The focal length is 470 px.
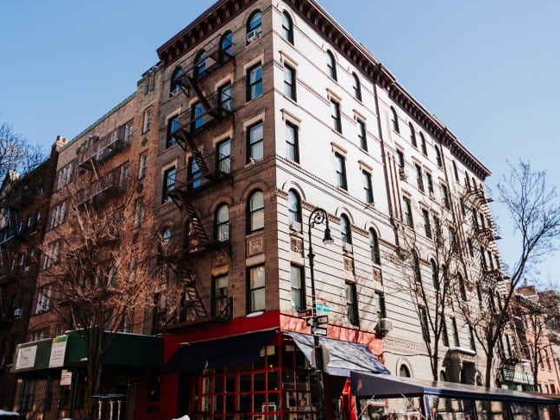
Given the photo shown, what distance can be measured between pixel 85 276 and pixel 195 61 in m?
14.8

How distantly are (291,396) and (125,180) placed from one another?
655 inches

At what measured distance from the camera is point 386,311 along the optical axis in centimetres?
2546

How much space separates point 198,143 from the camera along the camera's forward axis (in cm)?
2588

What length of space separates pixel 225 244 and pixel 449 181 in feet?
76.4

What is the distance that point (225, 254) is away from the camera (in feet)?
71.2

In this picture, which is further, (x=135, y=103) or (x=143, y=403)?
(x=135, y=103)

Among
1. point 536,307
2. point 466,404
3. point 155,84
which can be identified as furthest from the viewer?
point 536,307

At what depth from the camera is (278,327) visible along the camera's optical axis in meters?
18.6

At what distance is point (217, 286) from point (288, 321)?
4.39m

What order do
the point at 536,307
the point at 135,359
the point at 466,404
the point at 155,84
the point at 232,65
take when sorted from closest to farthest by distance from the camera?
the point at 466,404 < the point at 135,359 < the point at 232,65 < the point at 155,84 < the point at 536,307

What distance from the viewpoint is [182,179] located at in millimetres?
26017

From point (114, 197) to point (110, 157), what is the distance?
686cm

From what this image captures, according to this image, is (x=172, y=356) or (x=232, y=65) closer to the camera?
(x=172, y=356)

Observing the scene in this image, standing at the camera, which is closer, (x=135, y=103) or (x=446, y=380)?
(x=446, y=380)

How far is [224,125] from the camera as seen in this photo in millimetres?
24616

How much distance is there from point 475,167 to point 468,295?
53.1ft

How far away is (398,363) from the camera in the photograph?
81.4 ft

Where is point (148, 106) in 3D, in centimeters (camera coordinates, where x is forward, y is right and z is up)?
(3145, -874, 691)

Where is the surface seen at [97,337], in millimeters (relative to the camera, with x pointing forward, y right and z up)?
(19713, -7597, -5298)

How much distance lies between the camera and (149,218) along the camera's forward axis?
24.8m

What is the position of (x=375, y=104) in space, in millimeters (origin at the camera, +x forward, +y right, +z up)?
(31763, 6433, 7079)

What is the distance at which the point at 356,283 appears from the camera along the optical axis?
23.9m
